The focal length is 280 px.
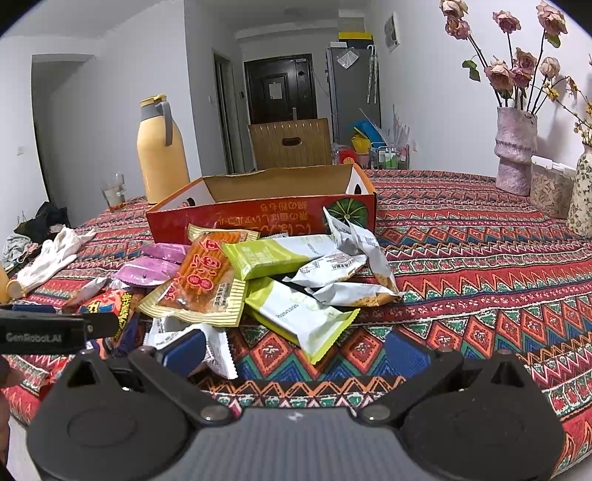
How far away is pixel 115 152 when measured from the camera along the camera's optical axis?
2585 millimetres

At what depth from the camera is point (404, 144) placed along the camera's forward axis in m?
1.959

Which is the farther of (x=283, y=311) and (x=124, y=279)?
(x=124, y=279)

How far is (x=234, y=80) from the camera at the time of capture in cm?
355.3

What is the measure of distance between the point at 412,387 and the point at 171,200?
0.461 meters

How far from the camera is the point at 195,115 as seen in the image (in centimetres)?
247.2

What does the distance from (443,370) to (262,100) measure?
5.109 meters

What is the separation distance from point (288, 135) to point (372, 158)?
3.729 ft

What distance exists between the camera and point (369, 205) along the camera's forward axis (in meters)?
0.330

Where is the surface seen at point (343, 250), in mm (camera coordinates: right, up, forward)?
(47, 17, 279)

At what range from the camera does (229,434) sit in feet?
0.159

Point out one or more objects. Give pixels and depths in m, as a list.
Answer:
- pink vase (516, 148): 0.490 m
- snack packets (281, 292): 0.247 m

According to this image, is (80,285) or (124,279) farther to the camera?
(80,285)

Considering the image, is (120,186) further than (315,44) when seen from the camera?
No

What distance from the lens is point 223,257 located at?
0.288m

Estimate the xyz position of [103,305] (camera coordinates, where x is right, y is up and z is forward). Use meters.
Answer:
(-0.207, -0.040, 0.239)

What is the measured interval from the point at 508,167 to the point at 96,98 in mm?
3875

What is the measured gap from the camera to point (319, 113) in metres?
4.266
